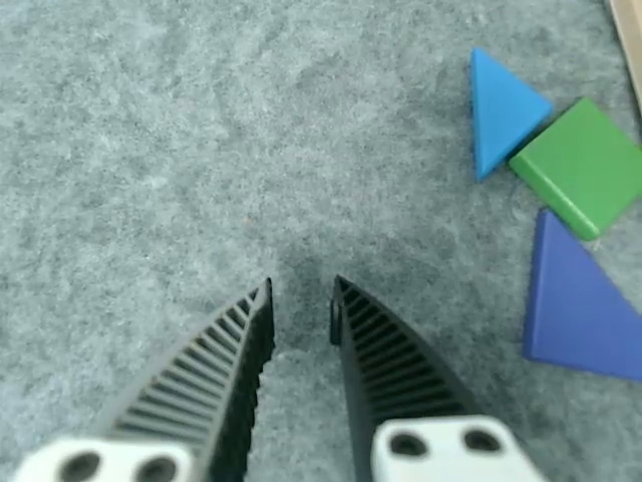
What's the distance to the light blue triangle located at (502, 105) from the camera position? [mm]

152

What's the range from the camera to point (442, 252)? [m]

0.151

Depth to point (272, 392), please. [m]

0.147

